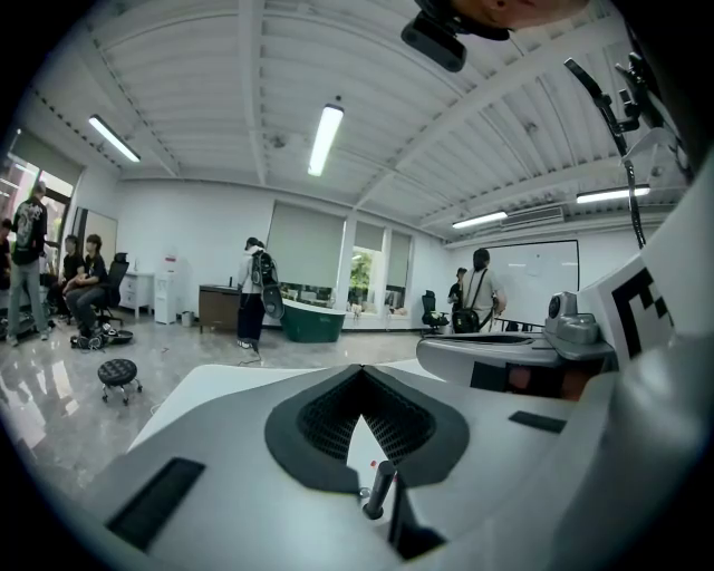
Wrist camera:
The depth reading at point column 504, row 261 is 5 ft.
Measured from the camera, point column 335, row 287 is 12 ft away.
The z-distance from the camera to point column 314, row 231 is 11 ft.
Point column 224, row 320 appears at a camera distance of 7 ft.
